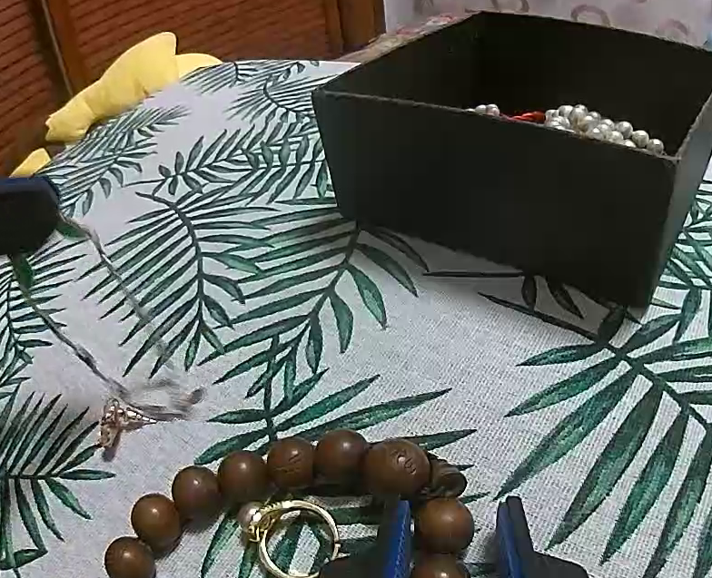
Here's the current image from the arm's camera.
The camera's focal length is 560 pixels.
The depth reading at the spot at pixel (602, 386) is 0.145 m.
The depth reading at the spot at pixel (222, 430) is 0.160 m.
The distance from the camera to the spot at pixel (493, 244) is 0.188 m.
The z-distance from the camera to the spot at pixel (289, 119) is 0.330 m.
